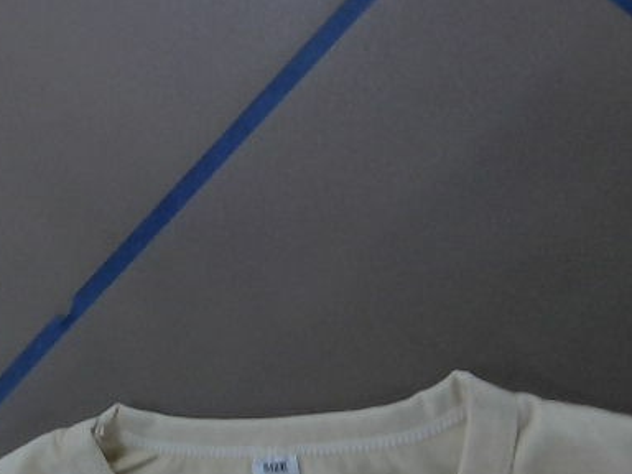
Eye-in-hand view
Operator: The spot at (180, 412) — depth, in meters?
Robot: approximately 0.333 m
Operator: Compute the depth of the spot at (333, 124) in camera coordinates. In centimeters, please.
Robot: approximately 33.0 cm
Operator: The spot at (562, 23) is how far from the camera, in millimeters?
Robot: approximately 309 mm
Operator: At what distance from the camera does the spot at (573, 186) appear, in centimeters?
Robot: approximately 30.2 cm
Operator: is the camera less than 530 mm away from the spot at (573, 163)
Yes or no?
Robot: yes
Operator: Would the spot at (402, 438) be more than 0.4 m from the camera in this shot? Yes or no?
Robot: no
